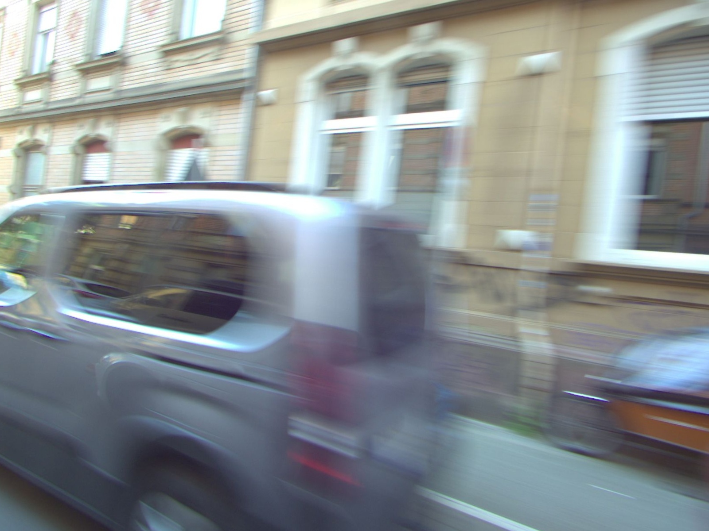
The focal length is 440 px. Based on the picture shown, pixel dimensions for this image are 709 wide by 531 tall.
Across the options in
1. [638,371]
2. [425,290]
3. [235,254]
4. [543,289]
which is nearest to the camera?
[235,254]

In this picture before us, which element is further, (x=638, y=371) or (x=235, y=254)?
(x=638, y=371)

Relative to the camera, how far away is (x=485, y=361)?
462 cm

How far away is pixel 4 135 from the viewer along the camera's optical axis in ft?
36.2

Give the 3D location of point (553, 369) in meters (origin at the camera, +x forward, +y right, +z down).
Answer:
(4.47, 2.01, 1.02)

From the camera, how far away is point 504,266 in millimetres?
4741

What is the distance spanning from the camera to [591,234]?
14.9 ft

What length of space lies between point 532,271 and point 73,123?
32.3ft

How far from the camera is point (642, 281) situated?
425cm

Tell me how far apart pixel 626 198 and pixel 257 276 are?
4.43 m

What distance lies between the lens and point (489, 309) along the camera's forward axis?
15.7ft

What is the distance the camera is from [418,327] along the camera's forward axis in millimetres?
2114

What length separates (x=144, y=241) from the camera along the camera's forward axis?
6.40ft

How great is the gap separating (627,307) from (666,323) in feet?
1.09

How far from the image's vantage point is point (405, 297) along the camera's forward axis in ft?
6.55

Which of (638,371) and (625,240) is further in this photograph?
(625,240)

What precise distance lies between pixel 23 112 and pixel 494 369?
1217cm

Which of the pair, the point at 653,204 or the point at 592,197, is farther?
the point at 653,204

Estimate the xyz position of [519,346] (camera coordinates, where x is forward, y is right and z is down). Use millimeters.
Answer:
(4531, 1688, 808)

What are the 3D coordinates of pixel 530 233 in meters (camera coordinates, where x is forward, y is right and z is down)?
(4.65, 1.84, -0.32)

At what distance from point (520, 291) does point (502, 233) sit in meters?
0.63

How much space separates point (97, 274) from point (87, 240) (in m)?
0.34

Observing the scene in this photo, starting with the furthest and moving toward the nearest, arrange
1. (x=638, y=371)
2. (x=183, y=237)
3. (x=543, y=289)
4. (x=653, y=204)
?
(x=653, y=204) > (x=543, y=289) > (x=638, y=371) > (x=183, y=237)
